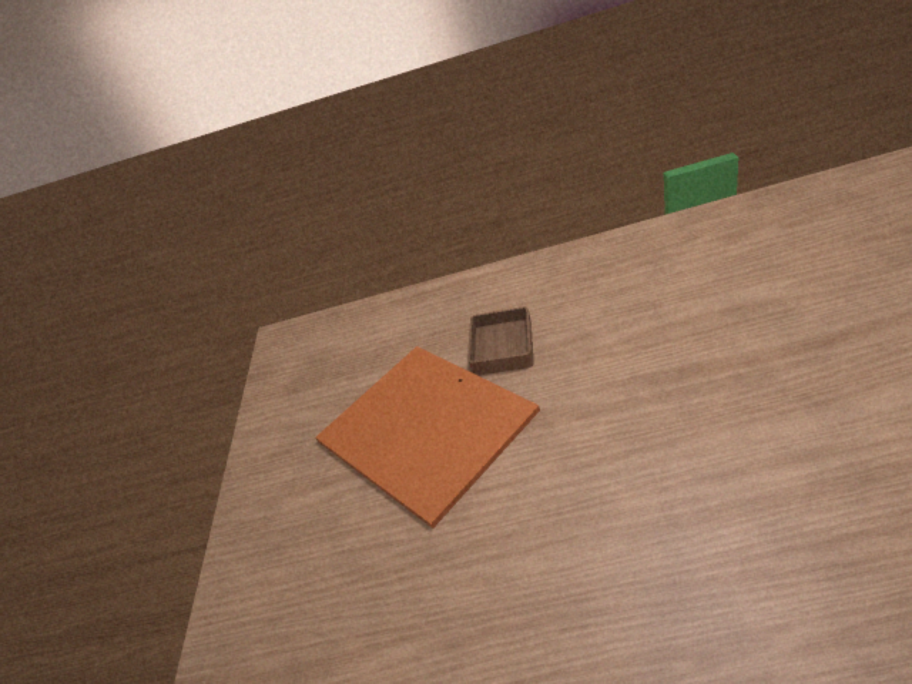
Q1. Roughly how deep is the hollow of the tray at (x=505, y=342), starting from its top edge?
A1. 2.0 cm

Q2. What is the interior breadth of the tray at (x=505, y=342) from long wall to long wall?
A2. 7.5 cm

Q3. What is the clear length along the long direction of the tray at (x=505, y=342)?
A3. 8.9 cm

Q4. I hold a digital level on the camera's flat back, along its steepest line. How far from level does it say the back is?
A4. 50 deg

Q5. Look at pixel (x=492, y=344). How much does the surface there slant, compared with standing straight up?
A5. 90 deg

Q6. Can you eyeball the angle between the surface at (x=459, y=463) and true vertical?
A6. 90 deg

